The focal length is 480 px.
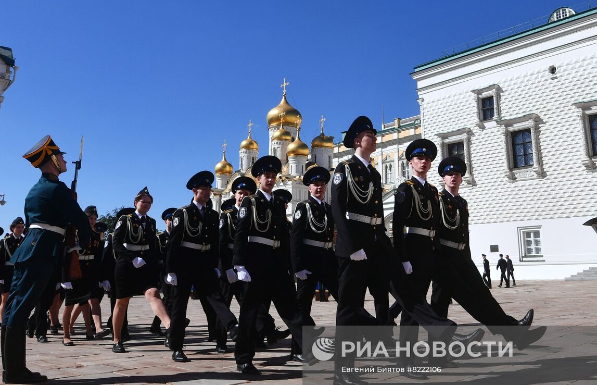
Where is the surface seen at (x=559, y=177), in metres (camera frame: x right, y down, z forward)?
(13.35, -0.77, 24.38)

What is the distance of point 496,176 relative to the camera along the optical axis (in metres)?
26.5

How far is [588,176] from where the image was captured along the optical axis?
23.4m

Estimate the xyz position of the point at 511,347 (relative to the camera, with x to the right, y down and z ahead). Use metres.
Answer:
(2.22, 1.61, 4.91)

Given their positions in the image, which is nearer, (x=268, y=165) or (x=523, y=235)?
(x=268, y=165)

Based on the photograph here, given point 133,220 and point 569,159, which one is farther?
point 569,159

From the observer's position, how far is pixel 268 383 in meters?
3.74

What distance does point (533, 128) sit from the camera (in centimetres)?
2524

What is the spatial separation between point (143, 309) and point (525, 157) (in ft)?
68.8

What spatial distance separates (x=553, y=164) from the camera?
24.6 meters

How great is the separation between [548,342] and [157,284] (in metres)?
4.80

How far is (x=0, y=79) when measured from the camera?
36.1m

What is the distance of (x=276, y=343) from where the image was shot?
6.58 meters

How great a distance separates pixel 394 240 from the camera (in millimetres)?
4446

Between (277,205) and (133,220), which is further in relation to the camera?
(133,220)

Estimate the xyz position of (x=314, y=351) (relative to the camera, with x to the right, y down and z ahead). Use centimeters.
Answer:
(15, 149, 443)

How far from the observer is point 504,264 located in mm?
22067

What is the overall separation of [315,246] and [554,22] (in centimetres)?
2583

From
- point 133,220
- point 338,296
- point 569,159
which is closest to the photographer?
point 338,296

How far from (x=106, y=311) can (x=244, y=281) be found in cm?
1064

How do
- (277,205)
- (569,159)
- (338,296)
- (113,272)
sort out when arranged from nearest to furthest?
(338,296) < (277,205) < (113,272) < (569,159)

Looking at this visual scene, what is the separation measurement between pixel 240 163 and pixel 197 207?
53.8 meters

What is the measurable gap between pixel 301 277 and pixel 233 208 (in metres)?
2.49
